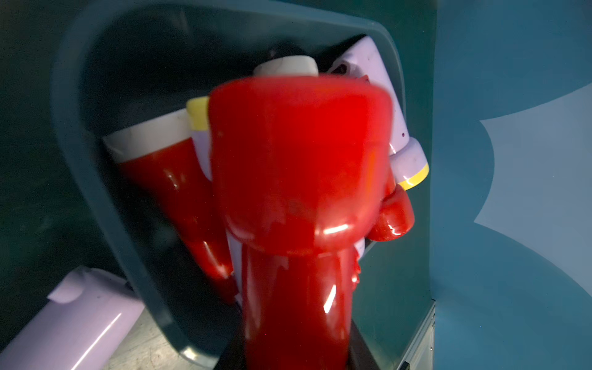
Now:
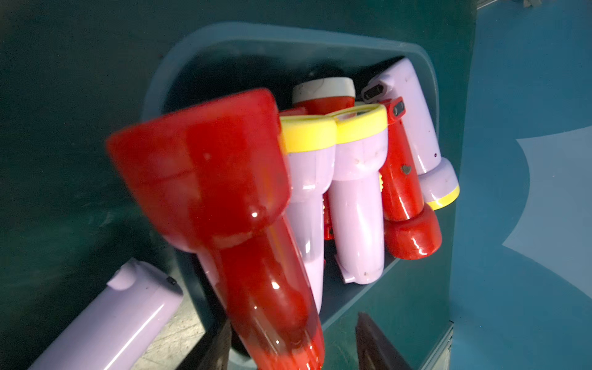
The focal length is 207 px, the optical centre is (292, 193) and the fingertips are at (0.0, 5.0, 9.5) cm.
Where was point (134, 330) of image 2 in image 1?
[86, 346]
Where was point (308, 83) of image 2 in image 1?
[266, 63]
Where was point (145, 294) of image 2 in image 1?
[96, 304]
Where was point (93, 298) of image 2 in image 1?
[34, 315]
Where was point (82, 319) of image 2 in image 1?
[20, 340]
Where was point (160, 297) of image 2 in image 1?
[116, 305]
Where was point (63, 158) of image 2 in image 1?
out of view
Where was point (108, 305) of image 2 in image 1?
[51, 321]
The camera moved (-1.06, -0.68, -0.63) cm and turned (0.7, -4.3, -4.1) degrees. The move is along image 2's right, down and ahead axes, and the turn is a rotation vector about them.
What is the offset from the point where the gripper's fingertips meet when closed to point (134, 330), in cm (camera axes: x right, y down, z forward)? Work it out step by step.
In image 1: (86, 346)
Lens distortion: small
Without the rotation = (86, 346) rotated by (-0.7, 4.3, 4.1) degrees = (104, 325)
Shift in x = 104 - 134 = -30 px
Pixels from centre = 104 - 292 = -188 px
Depth = (focal length * move right - pixels from centre * move ahead) / shift = (207 * (-1.06) - (-188) * (-0.63)) / (-30) = (-219.42 - 118.44) / (-30) = -337.86 / (-30) = 11.3 cm
Right of the camera ≈ -8.7 cm
Down from the camera ≈ 7.1 cm
From the fingertips = (right, down, depth) - fingertips = (-8.7, 7.1, 11.3) - (0.0, 5.0, 9.5) = (-8.7, 2.1, 1.8) cm
Would the fingertips close on that exact spot? no
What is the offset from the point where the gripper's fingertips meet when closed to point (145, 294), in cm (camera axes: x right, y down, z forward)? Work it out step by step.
In image 1: (96, 304)
Lens distortion: small
Without the rotation = (96, 304) rotated by (-0.7, 4.3, 4.1) degrees = (116, 287)
Shift in x = 116 - 145 = -29 px
Pixels from centre = 116 - 292 = -176 px
Depth = (focal length * move right - pixels from centre * move ahead) / shift = (207 * (-1.06) - (-176) * (-0.63)) / (-29) = (-219.42 - 110.88) / (-29) = -330.3 / (-29) = 11.4 cm
Right of the camera ≈ -8.2 cm
Down from the camera ≈ 5.2 cm
From the fingertips = (right, down, depth) - fingertips = (-8.2, 5.2, 11.4) - (0.0, 5.0, 9.5) = (-8.2, 0.2, 1.9) cm
Would the fingertips close on that exact spot? no
